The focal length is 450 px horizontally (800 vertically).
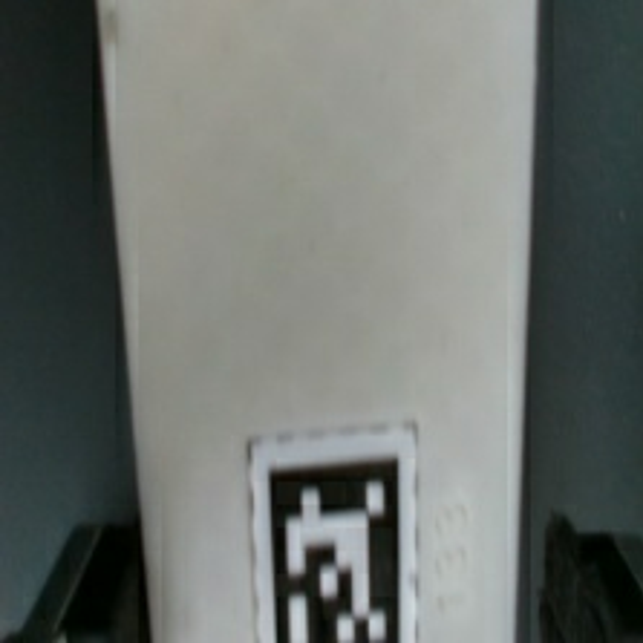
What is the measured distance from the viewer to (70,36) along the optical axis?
87mm

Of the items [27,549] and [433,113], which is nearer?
[433,113]

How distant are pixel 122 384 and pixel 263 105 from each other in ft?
0.185

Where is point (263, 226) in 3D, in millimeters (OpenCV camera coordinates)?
(-8, -7, 63)

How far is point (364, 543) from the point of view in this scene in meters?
0.070

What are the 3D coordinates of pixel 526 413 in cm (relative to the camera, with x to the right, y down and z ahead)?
(4.6, 1.2, 10.2)

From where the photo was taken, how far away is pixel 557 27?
9.0cm

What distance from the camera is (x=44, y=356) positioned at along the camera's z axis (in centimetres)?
9.6

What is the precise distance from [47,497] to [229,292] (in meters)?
0.065

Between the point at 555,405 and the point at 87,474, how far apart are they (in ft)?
0.341

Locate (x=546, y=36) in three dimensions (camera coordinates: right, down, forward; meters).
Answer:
(0.045, -0.032, 0.090)

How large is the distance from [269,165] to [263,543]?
3.2 centimetres

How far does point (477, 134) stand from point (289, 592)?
47 mm

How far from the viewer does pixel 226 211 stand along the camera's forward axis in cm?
6.2

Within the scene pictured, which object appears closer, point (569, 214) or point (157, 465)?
point (157, 465)

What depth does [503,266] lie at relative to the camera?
0.065 metres

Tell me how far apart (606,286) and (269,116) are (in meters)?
0.080

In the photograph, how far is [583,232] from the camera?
9.7 cm

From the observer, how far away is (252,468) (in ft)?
0.222

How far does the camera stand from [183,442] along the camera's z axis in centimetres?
6.7
